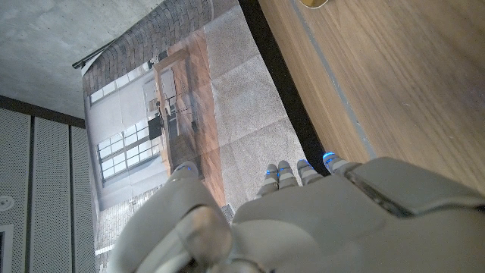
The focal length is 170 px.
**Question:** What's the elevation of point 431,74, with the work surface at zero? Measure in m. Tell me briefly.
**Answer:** Its height is 0.000 m.

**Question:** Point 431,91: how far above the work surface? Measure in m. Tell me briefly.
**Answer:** It's 0.000 m up.

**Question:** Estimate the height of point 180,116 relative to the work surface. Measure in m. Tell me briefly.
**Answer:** Its height is 0.407 m.

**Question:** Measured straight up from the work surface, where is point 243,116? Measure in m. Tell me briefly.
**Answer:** Its height is 0.190 m.

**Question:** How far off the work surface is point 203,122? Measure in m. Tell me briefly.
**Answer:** Its height is 0.327 m.

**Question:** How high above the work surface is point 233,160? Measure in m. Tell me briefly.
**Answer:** Its height is 0.259 m.

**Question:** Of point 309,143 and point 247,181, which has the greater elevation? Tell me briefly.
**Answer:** It's point 247,181.

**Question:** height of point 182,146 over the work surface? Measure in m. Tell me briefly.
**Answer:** It's 0.423 m up.

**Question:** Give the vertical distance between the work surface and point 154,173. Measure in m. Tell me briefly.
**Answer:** It's 0.552 m up.

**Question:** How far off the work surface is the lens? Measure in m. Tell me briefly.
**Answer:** It's 0.124 m up.

